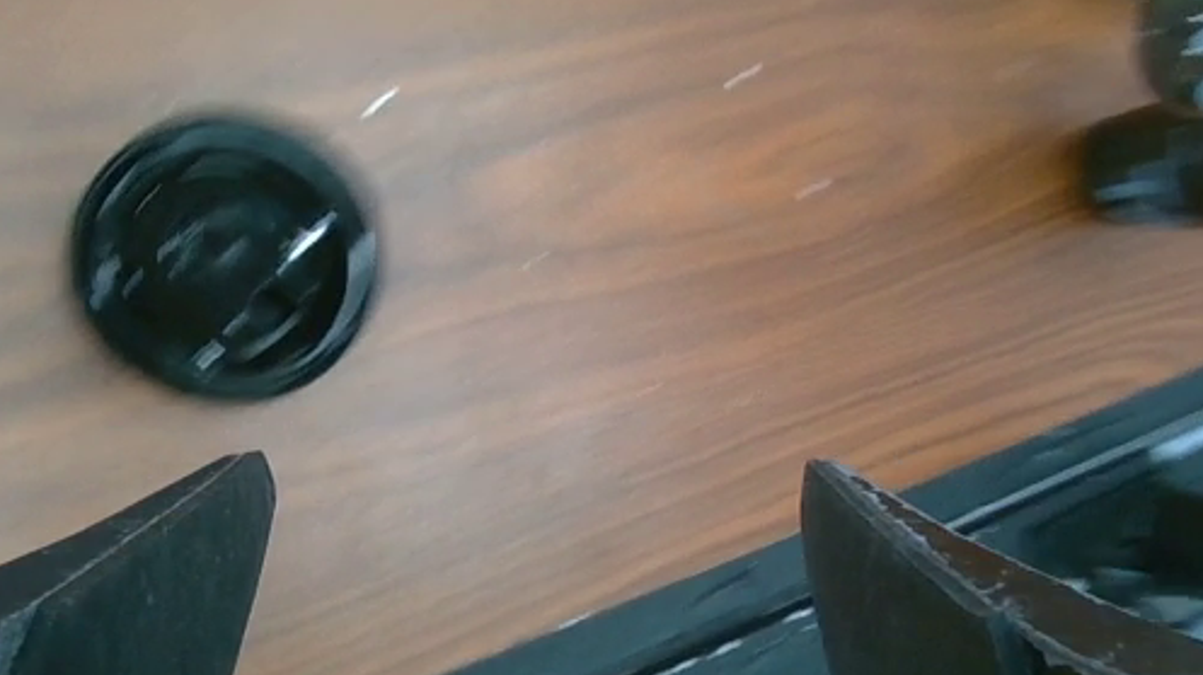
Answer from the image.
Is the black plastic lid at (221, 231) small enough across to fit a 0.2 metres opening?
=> Yes
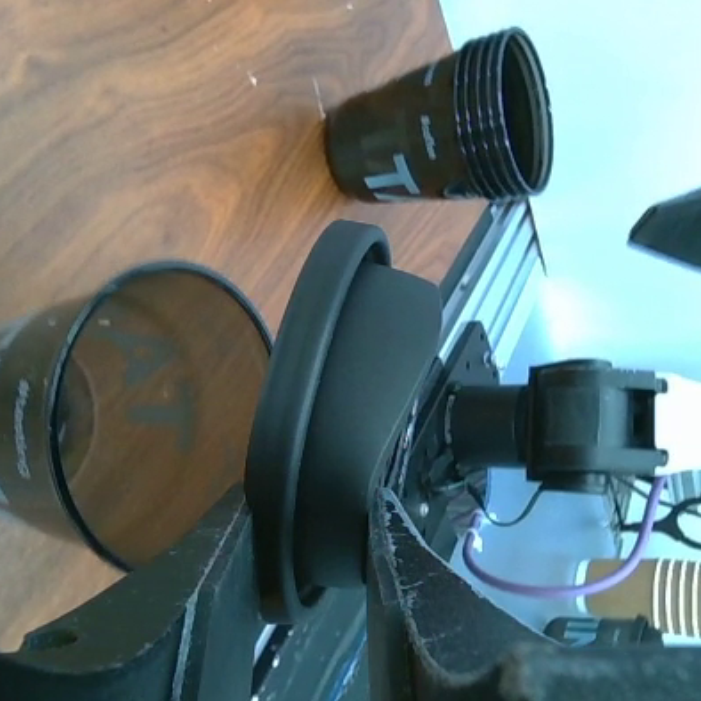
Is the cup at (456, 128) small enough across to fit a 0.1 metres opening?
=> Yes
